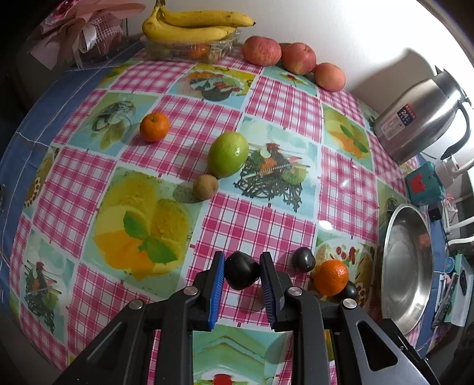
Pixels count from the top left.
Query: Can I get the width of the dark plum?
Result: 2.4 centimetres
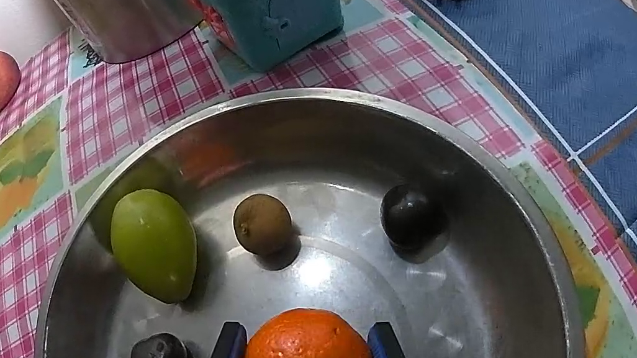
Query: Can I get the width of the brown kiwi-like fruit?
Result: 2.5 centimetres
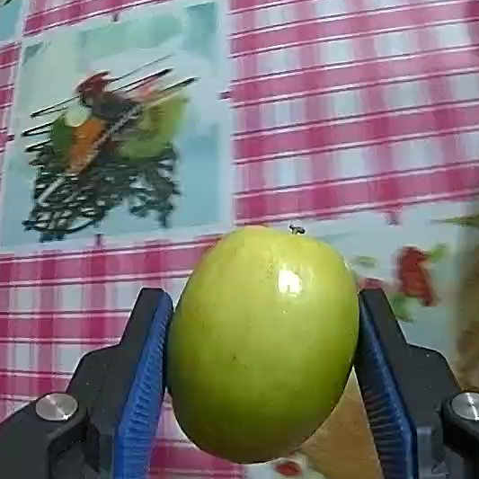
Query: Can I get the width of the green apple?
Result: 3.6 centimetres
